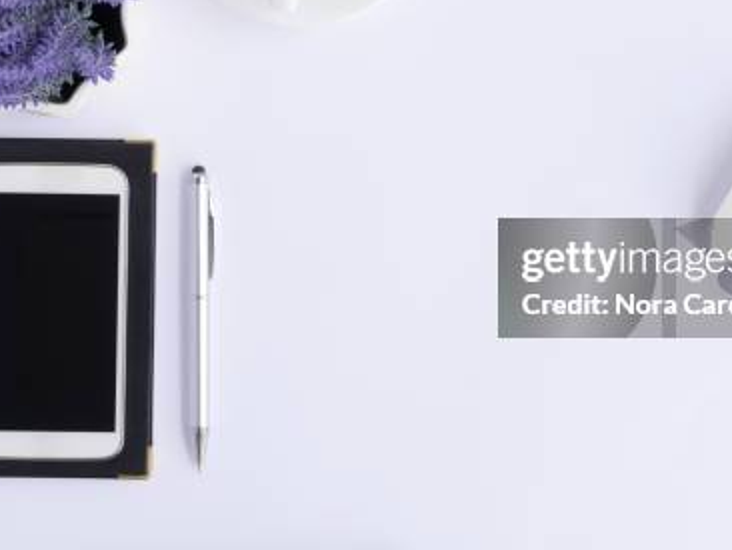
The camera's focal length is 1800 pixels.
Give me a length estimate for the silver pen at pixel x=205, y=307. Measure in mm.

About 146 mm.

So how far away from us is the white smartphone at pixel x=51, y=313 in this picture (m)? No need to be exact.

Roughly 0.88 m.

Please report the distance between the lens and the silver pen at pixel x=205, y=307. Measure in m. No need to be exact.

It's 0.88 m away.

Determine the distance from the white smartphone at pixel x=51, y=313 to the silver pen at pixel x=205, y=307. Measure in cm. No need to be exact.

That's roughly 8 cm.

